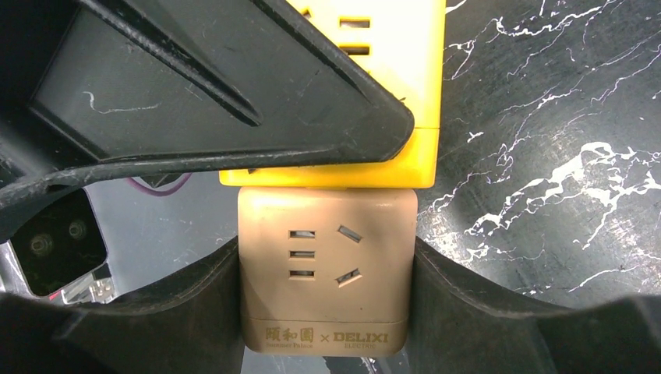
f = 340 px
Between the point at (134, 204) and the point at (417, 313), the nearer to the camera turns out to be the point at (417, 313).
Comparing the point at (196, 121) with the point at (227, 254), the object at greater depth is the point at (227, 254).
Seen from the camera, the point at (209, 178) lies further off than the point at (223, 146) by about 0.43 m.
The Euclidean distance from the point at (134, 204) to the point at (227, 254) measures 0.58 m.
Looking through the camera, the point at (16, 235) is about 0.13 m away.
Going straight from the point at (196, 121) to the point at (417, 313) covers 0.09 m.
